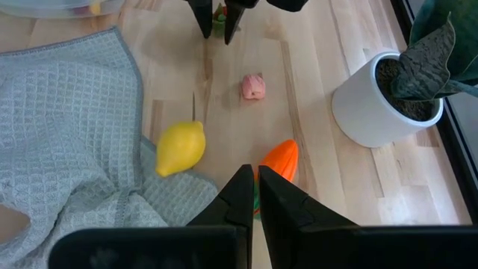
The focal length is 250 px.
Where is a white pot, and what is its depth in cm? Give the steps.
Pixel: (372, 123)
Opposite edges: (355, 73), (409, 134)
Span in pixels = sqrt((409 - 355)^2 + (134 - 73)^2) = 81 px
Real span ≈ 8.9 cm
Depth = focal length * real span / span in pixels = 250 * 8.9 / 81 = 27.5 cm
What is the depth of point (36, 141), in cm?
18.2
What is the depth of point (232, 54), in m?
0.32
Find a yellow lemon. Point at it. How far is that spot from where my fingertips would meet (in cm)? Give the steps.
Where the fingertips would meet: at (261, 175), depth ≈ 10.9 cm
Yellow lemon: at (181, 143), depth ≈ 22.1 cm
Forward = object depth - fingertip depth = 22.1 - 10.9 = 11.2 cm
Right of the fingertips ≈ -6.2 cm
Down from the fingertips ≈ -1.0 cm
Total distance = sqrt(forward^2 + right^2 + down^2) = sqrt(11.2^2 + (-6.2)^2 + (-1.0)^2) = 12.8 cm
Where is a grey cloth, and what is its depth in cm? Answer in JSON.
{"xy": [80, 181], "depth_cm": 17.3}
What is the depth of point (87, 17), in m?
0.28
